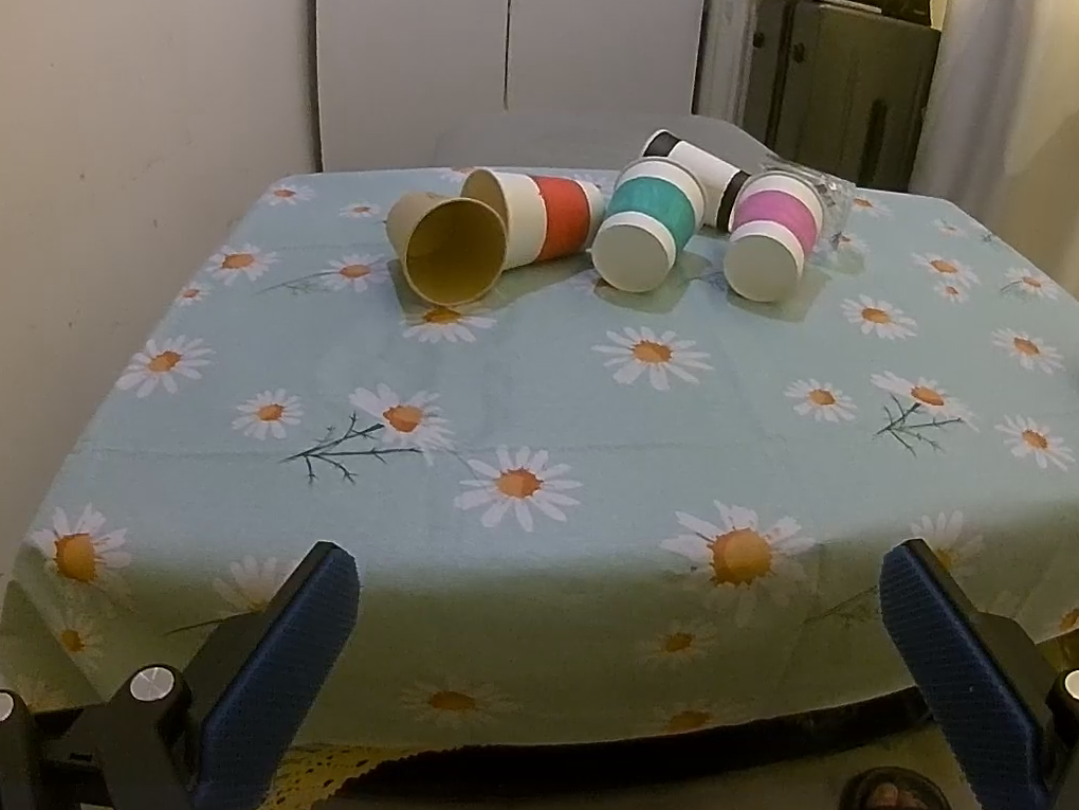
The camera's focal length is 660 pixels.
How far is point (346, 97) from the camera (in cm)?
149.4
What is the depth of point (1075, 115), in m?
0.911
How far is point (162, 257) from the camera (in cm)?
81.9
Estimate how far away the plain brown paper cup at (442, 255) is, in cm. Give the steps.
Real span ≈ 7.0 cm
Endpoints: (436, 305), (451, 197)
Span in the image = √((451 − 436)² + (305 − 197)²) = 109 px
Distance = focal length × real span / span in the image = 660 × 7.0 / 109 = 42.4 cm
